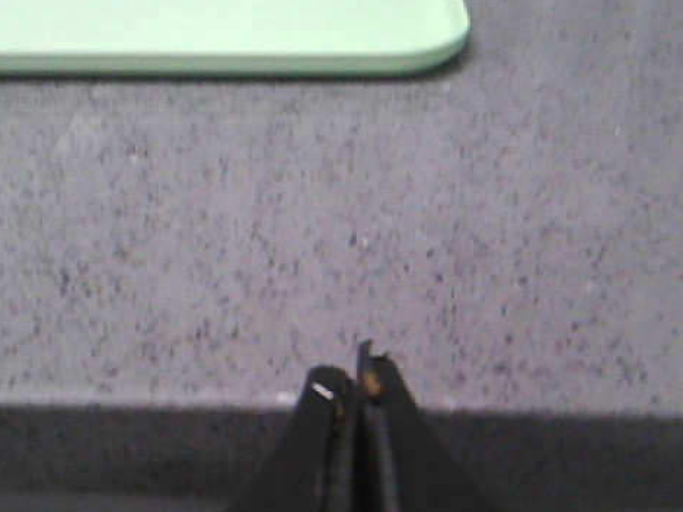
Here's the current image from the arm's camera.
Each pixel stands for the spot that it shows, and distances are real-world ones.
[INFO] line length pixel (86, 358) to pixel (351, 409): 4.3in
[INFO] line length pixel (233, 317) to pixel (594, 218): 4.6in
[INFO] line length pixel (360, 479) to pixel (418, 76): 9.2in
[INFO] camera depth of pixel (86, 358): 7.2in
